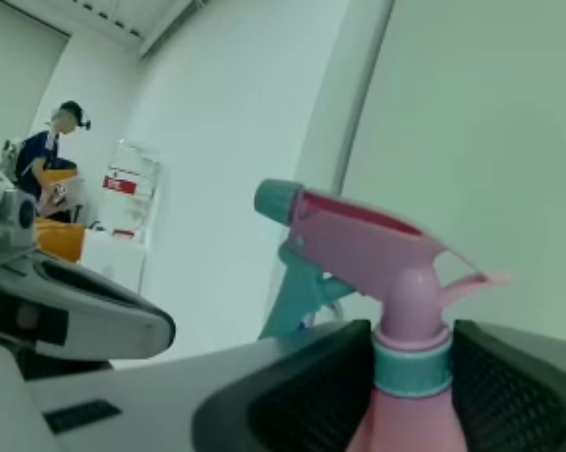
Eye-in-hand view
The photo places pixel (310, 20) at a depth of 0.823 meters.
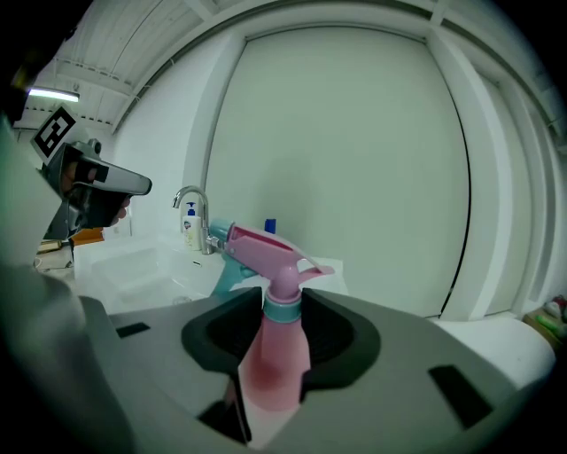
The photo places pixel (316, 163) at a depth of 0.544 meters.
